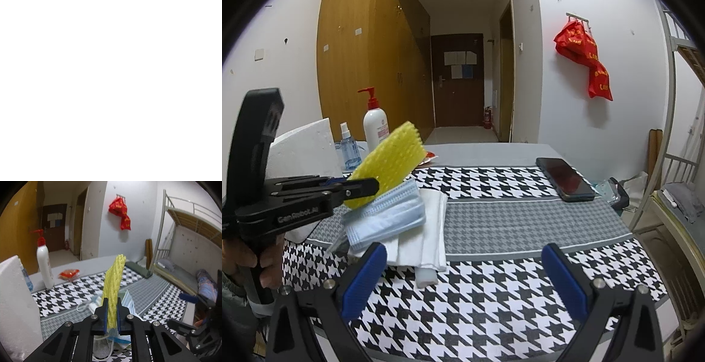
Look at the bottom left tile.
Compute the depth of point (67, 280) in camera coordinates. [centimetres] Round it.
Approximately 30 centimetres.
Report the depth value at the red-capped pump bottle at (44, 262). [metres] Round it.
I'd estimate 0.20 metres.
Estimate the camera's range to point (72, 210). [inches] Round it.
81 inches or so.
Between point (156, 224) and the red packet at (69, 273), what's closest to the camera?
That would be the red packet at (69, 273).
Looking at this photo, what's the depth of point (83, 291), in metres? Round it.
0.26 metres.
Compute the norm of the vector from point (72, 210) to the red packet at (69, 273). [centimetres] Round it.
approx 317 centimetres
